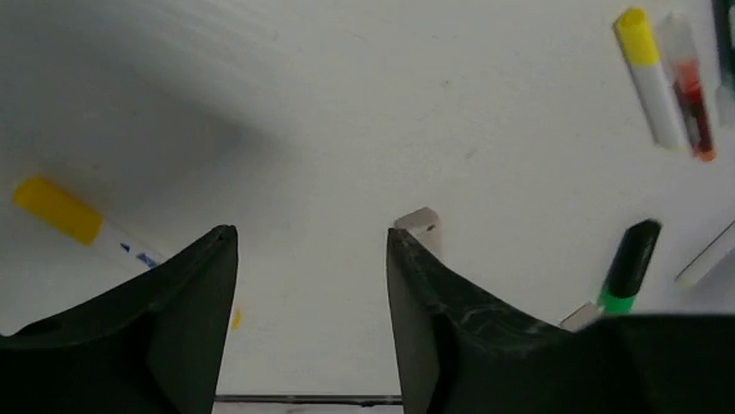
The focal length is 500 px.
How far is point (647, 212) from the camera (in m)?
0.36
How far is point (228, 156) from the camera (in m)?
0.20
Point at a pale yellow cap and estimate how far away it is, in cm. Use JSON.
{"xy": [43, 199], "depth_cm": 17.6}
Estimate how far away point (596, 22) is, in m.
0.23
